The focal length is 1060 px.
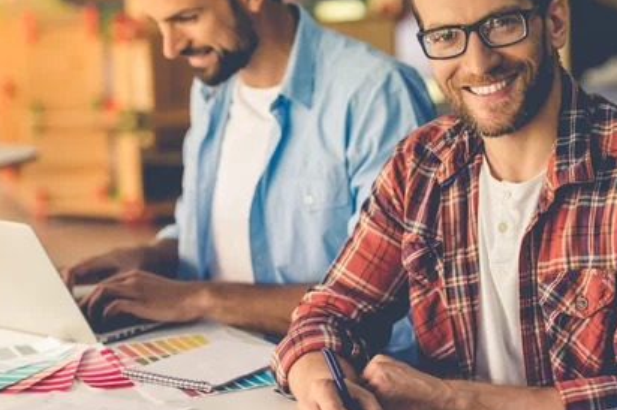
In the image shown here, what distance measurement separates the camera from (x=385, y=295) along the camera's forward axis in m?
1.57

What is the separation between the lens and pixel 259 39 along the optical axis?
217 centimetres

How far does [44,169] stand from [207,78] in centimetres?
349

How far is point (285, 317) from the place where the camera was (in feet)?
6.05

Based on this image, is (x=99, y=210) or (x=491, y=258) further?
(x=99, y=210)

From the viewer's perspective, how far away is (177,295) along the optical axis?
1.77m

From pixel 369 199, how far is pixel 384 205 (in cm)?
4

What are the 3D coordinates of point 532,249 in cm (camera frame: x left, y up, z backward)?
(-29, -6, -139)

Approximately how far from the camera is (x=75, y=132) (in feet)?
17.8

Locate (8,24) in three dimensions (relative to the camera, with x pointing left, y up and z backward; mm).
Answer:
(1587, 953, -5531)

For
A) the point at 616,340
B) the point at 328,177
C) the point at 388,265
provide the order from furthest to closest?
the point at 328,177
the point at 388,265
the point at 616,340

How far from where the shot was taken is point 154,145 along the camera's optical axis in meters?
5.32

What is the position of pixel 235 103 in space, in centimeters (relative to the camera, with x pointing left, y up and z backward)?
(16, 22, -225)

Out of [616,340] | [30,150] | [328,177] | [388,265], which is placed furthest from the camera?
[30,150]

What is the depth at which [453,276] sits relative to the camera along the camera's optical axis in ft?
4.83

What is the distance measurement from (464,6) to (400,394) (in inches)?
20.1

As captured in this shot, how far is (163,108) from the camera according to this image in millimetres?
5205

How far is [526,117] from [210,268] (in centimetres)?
97

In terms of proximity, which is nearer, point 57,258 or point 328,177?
point 328,177

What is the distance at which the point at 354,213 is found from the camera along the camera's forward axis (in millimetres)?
2028

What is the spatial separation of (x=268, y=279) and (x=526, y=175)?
2.52ft

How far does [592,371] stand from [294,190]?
0.82 metres

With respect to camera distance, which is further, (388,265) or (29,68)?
(29,68)
